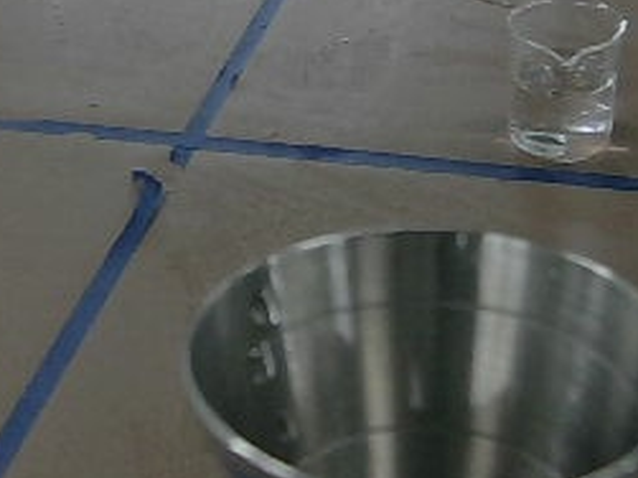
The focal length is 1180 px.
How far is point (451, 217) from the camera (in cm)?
49.1
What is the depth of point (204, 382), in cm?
20.7
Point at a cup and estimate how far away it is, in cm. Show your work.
Position in the image: (573, 130)
Edges: (512, 81), (616, 81)
Size in pixels = 616 - 512 = 104 px
True size: about 4.5 cm
Distance = focal length * true size / size in pixels = 1180 * 4.5 / 104 = 51.1 cm
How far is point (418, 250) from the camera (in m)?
0.232
